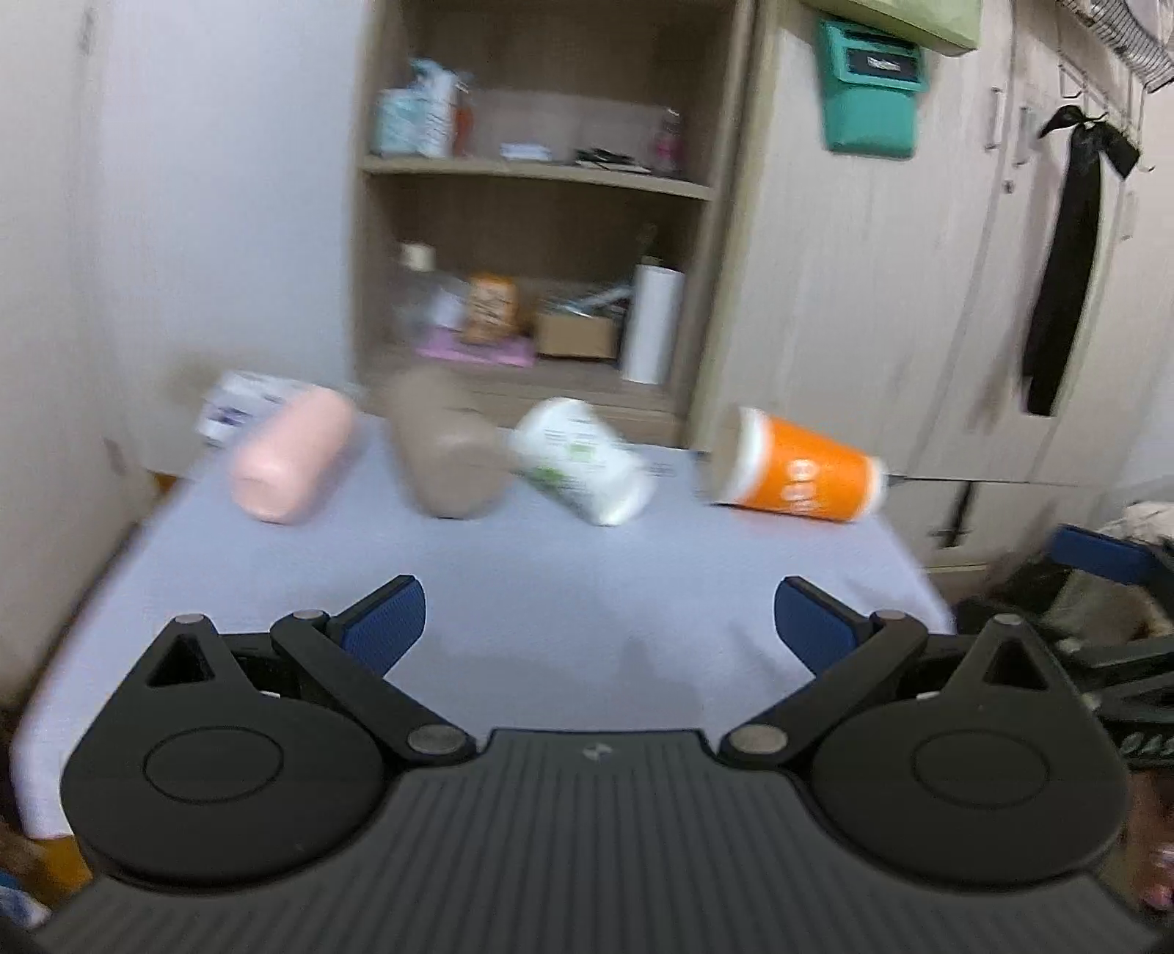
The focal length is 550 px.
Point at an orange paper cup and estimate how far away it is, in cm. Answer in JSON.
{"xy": [797, 470], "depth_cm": 38.8}
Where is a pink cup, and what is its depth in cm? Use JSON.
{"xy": [294, 464], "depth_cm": 31.8}
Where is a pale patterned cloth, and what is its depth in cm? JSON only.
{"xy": [573, 588], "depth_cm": 32.9}
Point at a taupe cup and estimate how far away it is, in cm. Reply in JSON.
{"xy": [445, 450], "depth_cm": 33.3}
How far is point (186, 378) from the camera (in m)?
1.065
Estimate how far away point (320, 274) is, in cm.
98.3
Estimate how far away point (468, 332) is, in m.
0.852
